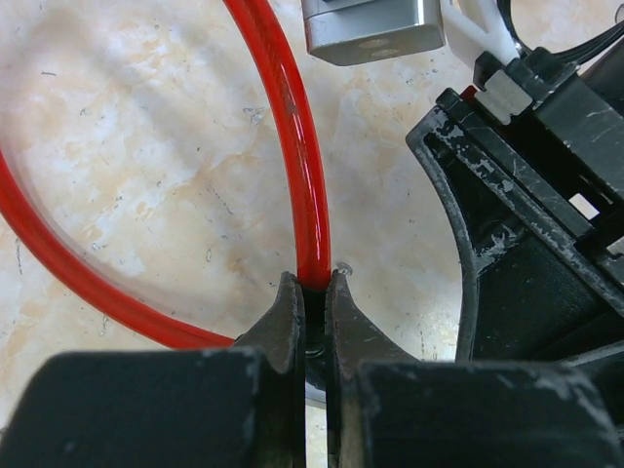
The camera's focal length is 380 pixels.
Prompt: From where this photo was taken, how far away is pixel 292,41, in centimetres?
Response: 24.0

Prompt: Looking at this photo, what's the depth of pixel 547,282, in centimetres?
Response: 10.6

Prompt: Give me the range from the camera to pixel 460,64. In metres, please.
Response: 0.254

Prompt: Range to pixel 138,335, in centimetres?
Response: 19.4

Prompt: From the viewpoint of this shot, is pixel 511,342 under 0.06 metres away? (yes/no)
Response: no

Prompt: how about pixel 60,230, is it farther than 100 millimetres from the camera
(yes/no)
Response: yes

